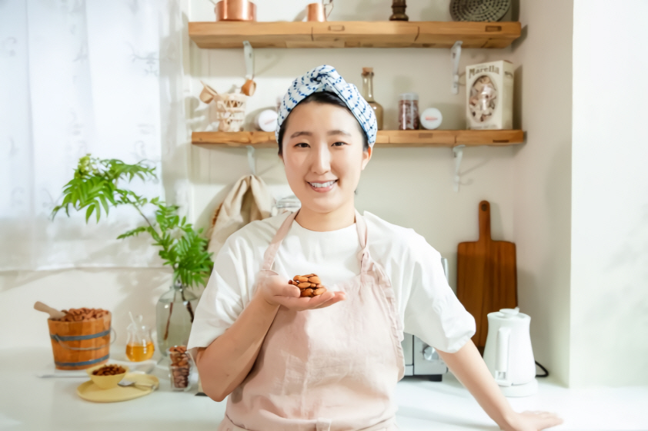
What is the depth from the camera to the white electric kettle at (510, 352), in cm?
132.8
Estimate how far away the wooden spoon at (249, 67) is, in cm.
167.7
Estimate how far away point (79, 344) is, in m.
1.528
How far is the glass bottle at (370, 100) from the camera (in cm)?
166.6
